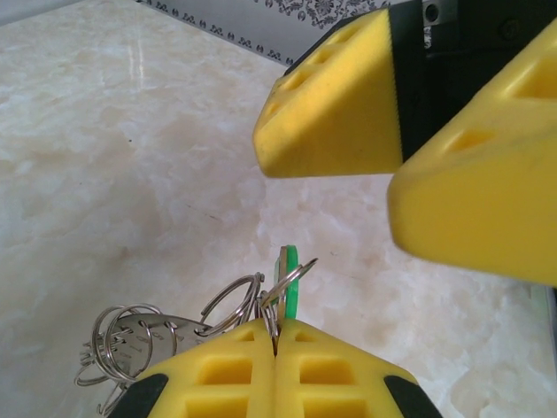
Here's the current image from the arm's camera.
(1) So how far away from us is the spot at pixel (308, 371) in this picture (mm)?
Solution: Somewhere near 72 mm.
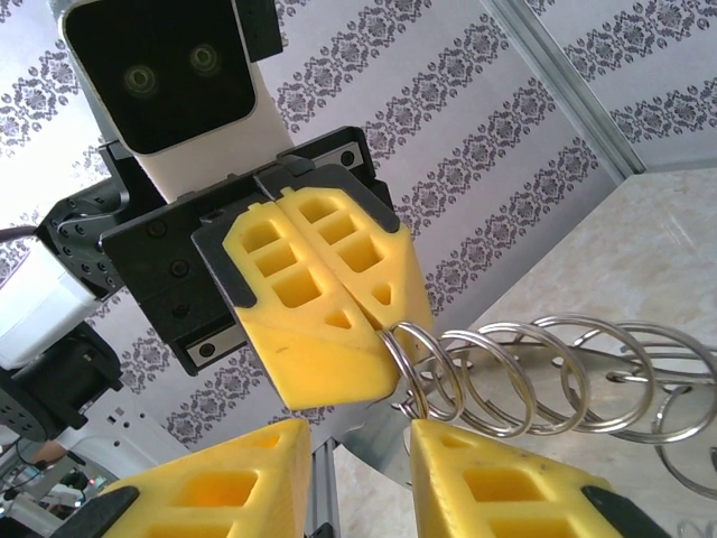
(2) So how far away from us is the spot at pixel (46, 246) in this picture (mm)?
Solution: Somewhere near 266 mm.
